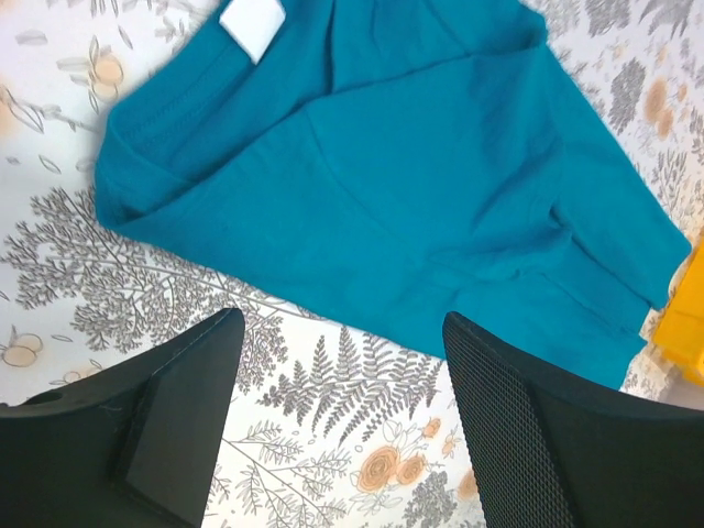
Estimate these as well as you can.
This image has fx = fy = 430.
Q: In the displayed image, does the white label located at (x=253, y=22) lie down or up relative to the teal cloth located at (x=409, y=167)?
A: up
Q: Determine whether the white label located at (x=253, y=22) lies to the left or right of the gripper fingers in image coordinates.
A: left
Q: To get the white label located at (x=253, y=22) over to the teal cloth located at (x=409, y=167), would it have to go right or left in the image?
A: right
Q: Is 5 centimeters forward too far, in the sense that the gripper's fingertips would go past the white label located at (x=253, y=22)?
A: no
